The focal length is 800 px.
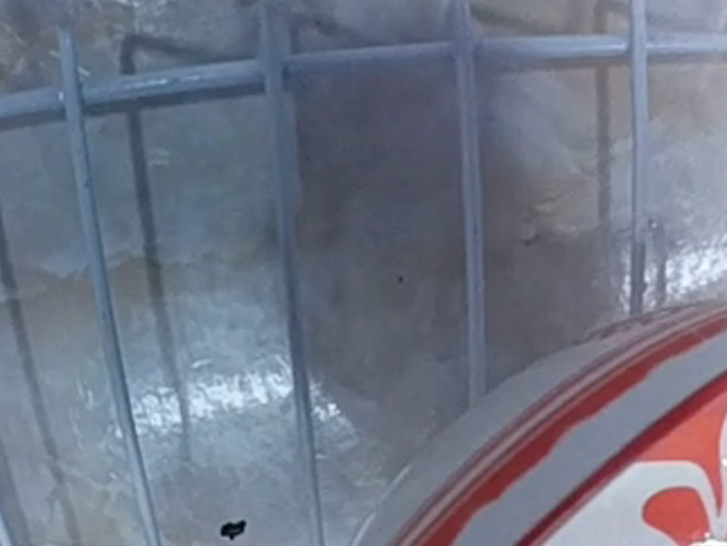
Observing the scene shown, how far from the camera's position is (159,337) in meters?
0.155

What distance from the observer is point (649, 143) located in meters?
0.153

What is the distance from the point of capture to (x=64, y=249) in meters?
0.147

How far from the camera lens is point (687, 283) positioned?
0.163m

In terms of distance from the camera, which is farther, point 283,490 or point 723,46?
point 283,490

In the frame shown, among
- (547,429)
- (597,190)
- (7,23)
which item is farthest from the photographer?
(597,190)

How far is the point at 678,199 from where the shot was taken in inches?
6.19

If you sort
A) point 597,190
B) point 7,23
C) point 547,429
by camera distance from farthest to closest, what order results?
point 597,190, point 7,23, point 547,429

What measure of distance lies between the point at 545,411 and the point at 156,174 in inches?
3.83

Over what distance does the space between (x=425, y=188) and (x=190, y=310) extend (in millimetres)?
51

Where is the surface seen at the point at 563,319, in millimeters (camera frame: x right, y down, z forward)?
(42, 10, 163)

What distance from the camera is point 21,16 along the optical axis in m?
0.132

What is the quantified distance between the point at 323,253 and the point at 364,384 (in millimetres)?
29

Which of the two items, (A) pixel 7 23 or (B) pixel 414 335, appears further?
(B) pixel 414 335

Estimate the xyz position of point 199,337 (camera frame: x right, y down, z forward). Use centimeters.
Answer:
(-3.2, 1.3, 15.5)

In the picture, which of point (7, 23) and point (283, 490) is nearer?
point (7, 23)

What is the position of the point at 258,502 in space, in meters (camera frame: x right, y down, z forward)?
(-0.023, 0.050, 0.169)

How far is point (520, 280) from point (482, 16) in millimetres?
52

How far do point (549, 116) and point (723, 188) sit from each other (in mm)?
43

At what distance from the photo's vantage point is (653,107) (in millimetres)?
151

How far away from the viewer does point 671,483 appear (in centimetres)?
11.2

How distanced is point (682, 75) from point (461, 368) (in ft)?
0.247

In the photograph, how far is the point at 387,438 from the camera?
0.548 ft
